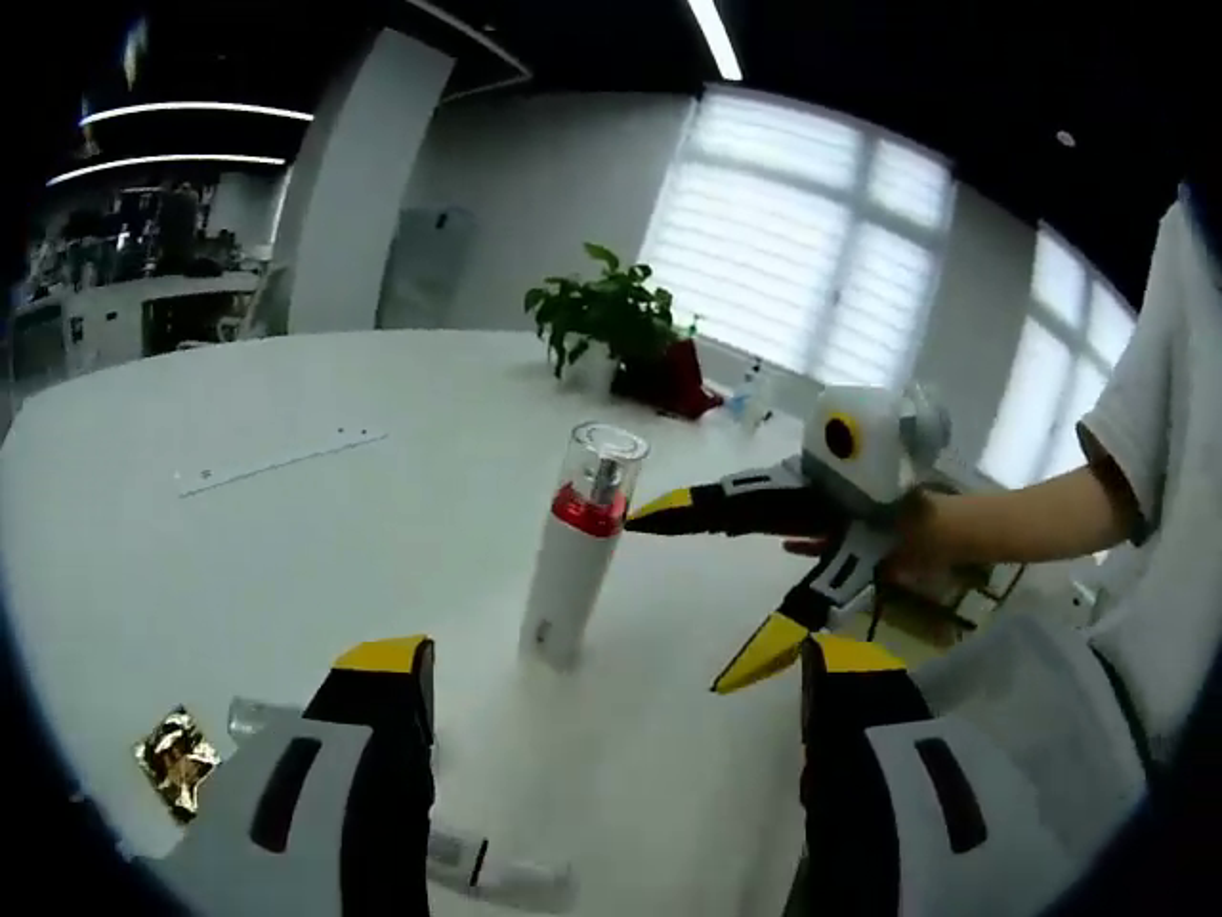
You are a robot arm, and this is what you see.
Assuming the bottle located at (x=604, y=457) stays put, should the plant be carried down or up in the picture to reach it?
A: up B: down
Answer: B
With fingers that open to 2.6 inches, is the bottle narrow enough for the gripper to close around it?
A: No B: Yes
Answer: B
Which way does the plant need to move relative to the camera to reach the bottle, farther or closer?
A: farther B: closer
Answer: B
